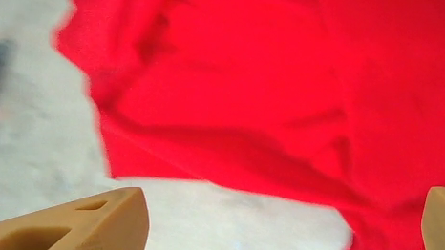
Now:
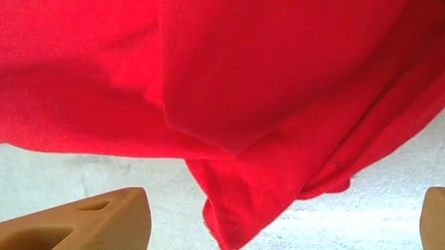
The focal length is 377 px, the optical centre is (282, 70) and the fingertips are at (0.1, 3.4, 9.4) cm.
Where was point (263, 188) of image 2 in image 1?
[397, 240]
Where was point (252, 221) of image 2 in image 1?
out of view
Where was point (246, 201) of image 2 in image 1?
[383, 248]
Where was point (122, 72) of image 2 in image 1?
[292, 145]
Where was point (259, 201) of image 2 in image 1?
[392, 249]
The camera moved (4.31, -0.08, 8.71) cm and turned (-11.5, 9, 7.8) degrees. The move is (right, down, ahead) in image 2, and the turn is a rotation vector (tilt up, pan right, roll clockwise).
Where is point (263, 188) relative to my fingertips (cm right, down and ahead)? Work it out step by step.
In image 1: (397, 240)
Lens distortion: small
With the camera's turn undone = (397, 240) rotated by (11.5, -9, -7.8) degrees = (345, 140)
Parallax in x = 345 − 263 = 82 px
Pixels from centre = 345 − 282 = 63 px
Depth = (focal length × move right − pixels from centre × move ahead) ÷ parallax = (377 × 4.31 − 63 × 8.71) ÷ 82 = (1624.87 − 548.73) ÷ 82 = 1076.14 ÷ 82 = 13.1 cm
Right of the camera = (x − centre x) × depth ÷ focal length = (263 − 282) × 13.1 ÷ 377 = -0.7 cm
Down from the camera = (y − centre y) × depth ÷ focal length = (188 − 70) × 13.1 ÷ 377 = 4.1 cm
Offset = (right, down, depth) − fingertips = (-0.7, 4.1, 13.1) − (0.1, 3.4, 9.4) = (-0.8, 0.7, 3.7) cm
Between the fingers? no
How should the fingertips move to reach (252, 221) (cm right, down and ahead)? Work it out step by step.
In image 1: out of view, so can't triangulate
Depth ≈ 14.1 cm
Right of the camera = (x − centre x) × depth ÷ focal length = (252 − 282) × 14.1 ÷ 377 = -1.1 cm
Down from the camera = (y − centre y) × depth ÷ focal length = (221 − 70) × 14.1 ÷ 377 = 5.6 cm
Offset = (right, down, depth) − fingertips = (-1.1, 5.6, 14.1) − (0.1, 3.4, 9.4) = (-1.2, 2.2, 4.7) cm
Between the fingers? no
